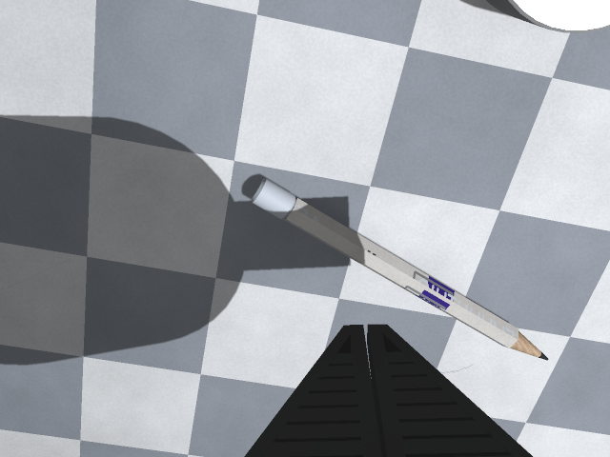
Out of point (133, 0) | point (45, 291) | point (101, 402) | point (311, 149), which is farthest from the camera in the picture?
point (101, 402)

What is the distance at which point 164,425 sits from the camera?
0.235 meters

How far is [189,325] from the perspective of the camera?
0.212m

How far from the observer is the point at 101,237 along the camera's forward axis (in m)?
0.195

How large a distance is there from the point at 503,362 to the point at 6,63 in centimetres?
20.3

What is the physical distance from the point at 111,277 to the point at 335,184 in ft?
0.285

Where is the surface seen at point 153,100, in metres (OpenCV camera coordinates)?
(-0.046, -0.039, 0.174)

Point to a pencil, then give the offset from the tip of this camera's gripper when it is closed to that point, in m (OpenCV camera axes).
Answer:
(388,266), offset (0.013, -0.014, 0.049)

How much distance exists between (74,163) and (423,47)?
0.378 ft

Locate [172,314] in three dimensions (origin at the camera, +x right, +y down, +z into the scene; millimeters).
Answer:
(-49, 32, 210)

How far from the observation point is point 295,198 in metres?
0.186

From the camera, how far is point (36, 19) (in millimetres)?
163

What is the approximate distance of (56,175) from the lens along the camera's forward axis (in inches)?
7.28

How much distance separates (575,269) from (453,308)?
47 mm

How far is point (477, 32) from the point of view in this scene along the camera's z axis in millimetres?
166

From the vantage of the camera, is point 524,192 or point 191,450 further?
point 191,450

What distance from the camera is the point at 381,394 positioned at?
118mm
